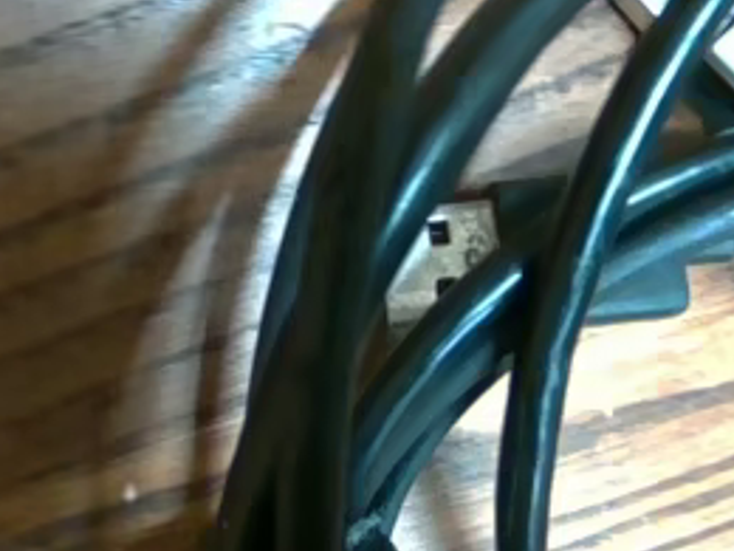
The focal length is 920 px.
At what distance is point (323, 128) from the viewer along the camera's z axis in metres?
0.09

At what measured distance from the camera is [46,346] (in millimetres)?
87

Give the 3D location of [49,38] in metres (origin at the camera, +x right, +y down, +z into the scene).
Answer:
(-0.029, -0.022, 0.082)

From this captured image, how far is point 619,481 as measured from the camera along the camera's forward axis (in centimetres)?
11.1

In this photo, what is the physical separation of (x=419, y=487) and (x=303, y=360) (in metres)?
0.03

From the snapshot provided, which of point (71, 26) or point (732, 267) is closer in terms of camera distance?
point (71, 26)

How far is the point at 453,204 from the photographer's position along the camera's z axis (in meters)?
0.09

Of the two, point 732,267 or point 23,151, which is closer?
point 23,151

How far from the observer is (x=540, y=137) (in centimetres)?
10.0

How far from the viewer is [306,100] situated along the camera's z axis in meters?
0.09

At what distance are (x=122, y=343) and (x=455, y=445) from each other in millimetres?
39

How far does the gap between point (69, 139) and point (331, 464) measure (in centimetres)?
3.9

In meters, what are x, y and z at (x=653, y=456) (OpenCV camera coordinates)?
(0.034, 0.021, 0.112)

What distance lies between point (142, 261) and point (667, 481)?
0.224 ft

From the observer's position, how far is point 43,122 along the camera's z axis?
83 millimetres

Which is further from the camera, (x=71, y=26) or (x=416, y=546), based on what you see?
(x=416, y=546)

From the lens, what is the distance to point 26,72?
82mm

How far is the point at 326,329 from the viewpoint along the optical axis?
8.2cm

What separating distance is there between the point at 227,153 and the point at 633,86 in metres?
0.04

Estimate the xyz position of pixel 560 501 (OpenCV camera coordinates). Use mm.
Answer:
(22, 26, 109)
